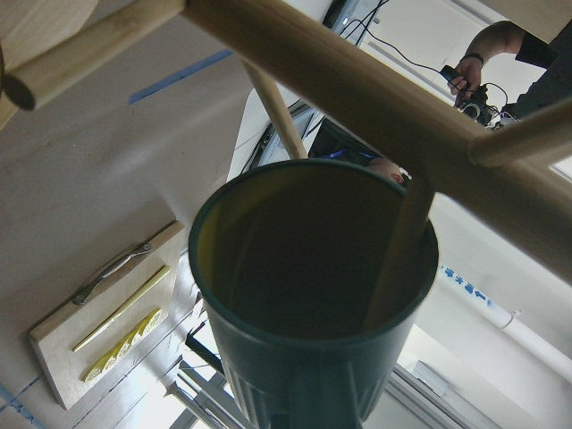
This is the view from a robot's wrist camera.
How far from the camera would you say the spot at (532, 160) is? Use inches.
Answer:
5.3 inches
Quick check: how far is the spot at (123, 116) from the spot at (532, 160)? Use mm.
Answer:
330 millimeters
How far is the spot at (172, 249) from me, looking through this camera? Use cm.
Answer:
63.7 centimeters
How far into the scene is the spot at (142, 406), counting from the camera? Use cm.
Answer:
140.0 centimeters
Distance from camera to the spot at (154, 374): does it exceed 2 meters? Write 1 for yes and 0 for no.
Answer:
0
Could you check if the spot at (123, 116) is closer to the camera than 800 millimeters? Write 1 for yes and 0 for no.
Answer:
1
